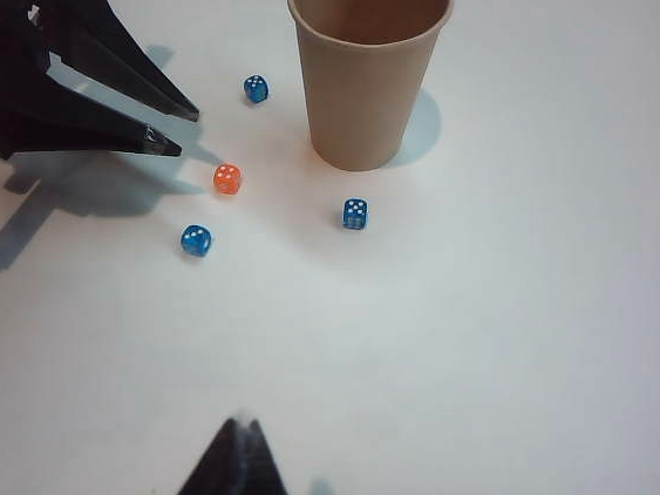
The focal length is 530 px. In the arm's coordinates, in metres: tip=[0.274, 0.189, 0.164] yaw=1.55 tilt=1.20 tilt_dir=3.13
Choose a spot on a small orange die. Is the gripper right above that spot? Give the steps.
Small orange die: pixel (226, 174)
Where the gripper would land: below the image
Gap right in the image ≈ -0.032 m
Gap up in the image ≈ 0.162 m
Image right, in the arm's axes = (cos(yaw), sin(yaw)) = (cos(1.55), sin(1.55)) = (0.021, 1.000)
Image up, in the arm's axes = (-sin(yaw), cos(yaw)) = (-1.000, 0.021)
Move = gap right × image right + gap up × image up = -0.032 × (0.021, 1.000) + 0.162 × (-1.000, 0.021) = (-0.163, -0.029) m
Goal = tip + move = (0.274, 0.189) + (-0.163, -0.029) = (0.111, 0.160) m
Distance to move = √((-0.163)² + (-0.029)²) = 0.166 m
Lined up (within 0.02 m)? 0.166 ≥ 0.02, so no
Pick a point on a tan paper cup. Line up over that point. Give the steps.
Tan paper cup: pixel (369, 6)
Where the gripper would land: below the image
Gap right in the image ≈ 0.043 m
Gap up in the image ≈ 0.225 m
Image right, in the arm's axes = (cos(yaw), sin(yaw)) = (cos(1.55), sin(1.55)) = (0.021, 1.000)
Image up, in the arm's axes = (-sin(yaw), cos(yaw)) = (-1.000, 0.021)
Move = gap right × image right + gap up × image up = 0.043 × (0.021, 1.000) + 0.225 × (-1.000, 0.021) = (-0.224, 0.048) m
Goal = tip + move = (0.274, 0.189) + (-0.224, 0.048) = (0.050, 0.237) m
Distance to move = √((-0.224)² + 0.048²) = 0.229 m
Lined up before the move (within 0.02 m)? 0.229 ≥ 0.02, so no
